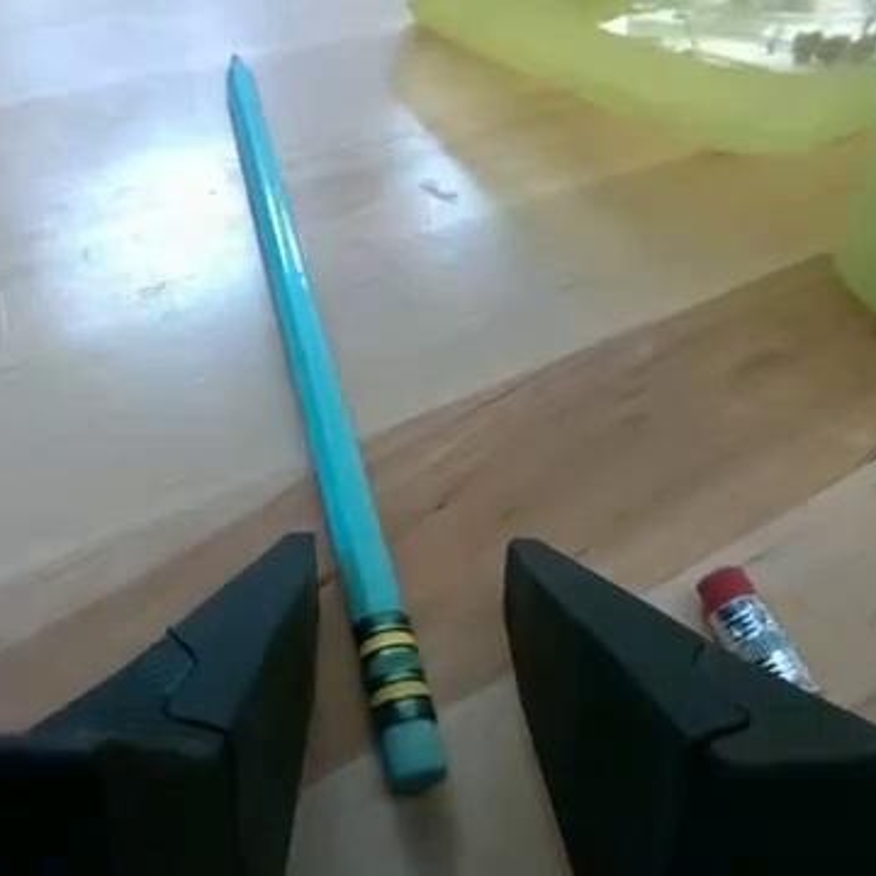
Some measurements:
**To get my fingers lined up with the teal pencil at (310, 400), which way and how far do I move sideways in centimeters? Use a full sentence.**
Relative to the jaws, the side-to-side position of the teal pencil at (310, 400) is 1.6 cm to the left.

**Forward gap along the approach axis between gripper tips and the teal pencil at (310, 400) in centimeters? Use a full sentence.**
The teal pencil at (310, 400) lies ahead of the gripper tips, along the gripper axis, by 3.3 cm.

